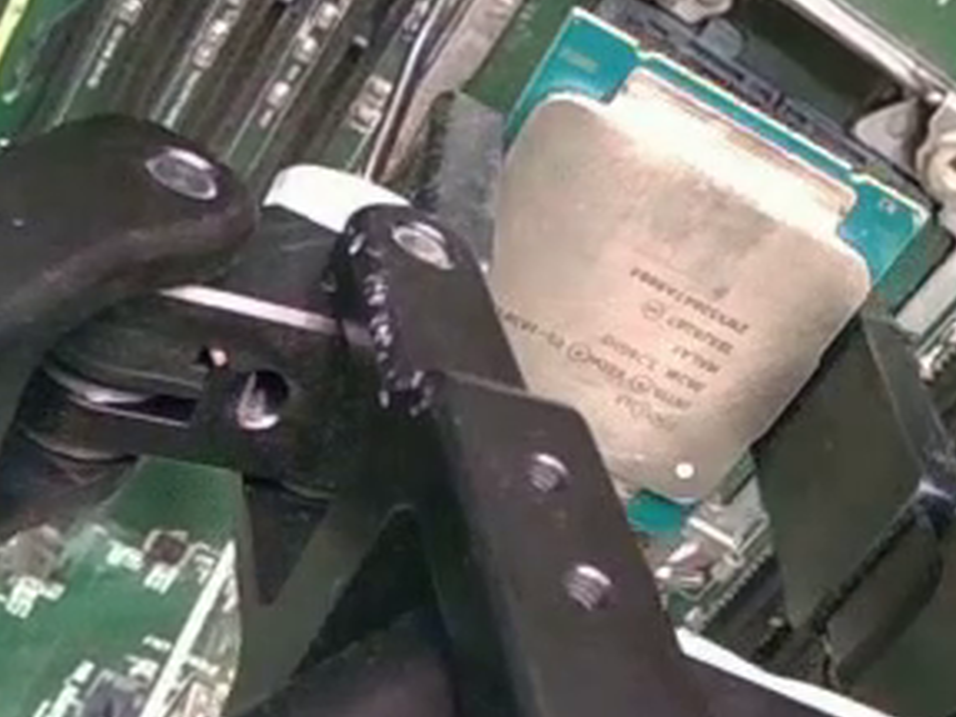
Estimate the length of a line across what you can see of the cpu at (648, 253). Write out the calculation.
Physical size ≈ 4.4 cm
Edges: (510, 137), (802, 383)
Apparent size = √((802 − 510)² + (383 − 137)²) = 382 px
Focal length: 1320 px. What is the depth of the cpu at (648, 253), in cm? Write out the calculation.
Distance from the camera = focal length × physical size / apparent size = 1320 × 4.4 / 382 = 15.2 cm
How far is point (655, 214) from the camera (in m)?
0.139
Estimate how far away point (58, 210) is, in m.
0.091
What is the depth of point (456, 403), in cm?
8.8
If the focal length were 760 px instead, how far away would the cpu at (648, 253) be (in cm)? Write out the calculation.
Distance from the camera = focal length × physical size / apparent size = 760 × 4.4 / 382 = 8.8 cm
